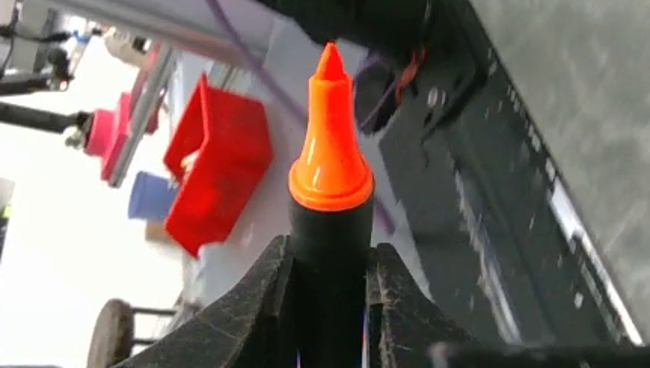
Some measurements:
| pixel (214, 359) depth from viewpoint (centimeters) | 8 |
| estimated 3D distance, pixel (314, 9) to pixel (214, 359) (centimeters) | 37 |
| distance camera to the bare black marker seen at (329, 222) (centimeters) | 12 |
| pixel (45, 30) / the bare black marker seen at (329, 222) distance (centimeters) | 95 |
| depth to pixel (124, 320) (centimeters) | 189 |
| pixel (245, 196) observed depth (centimeters) | 73 |
| farther item, pixel (45, 30) vs pixel (314, 9) | pixel (45, 30) |
